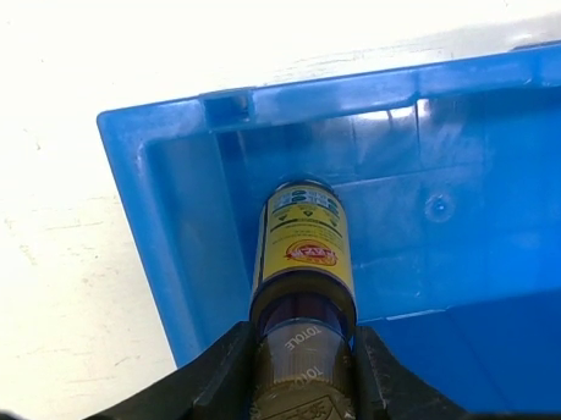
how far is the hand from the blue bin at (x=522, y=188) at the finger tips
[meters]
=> It's 0.173 meters.
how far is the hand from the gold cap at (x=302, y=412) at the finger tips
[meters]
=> It's 0.036 meters.
